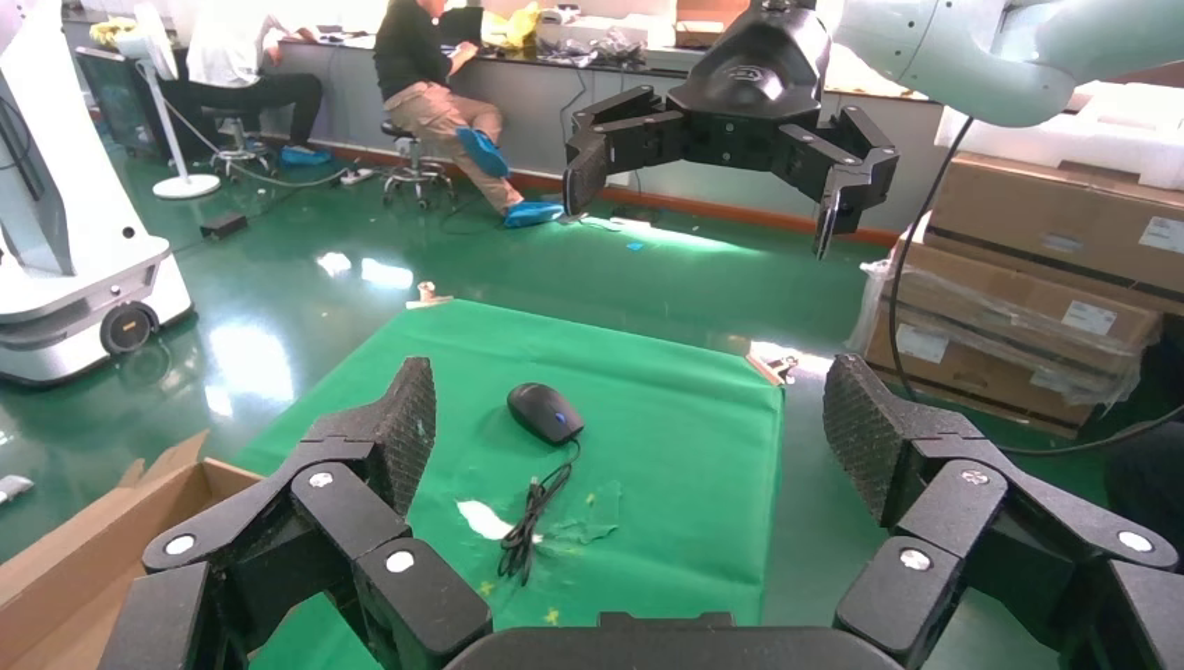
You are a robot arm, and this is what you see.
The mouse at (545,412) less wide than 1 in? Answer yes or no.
No
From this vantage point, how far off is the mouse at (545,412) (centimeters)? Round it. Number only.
66
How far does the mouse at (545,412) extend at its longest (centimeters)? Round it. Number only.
8
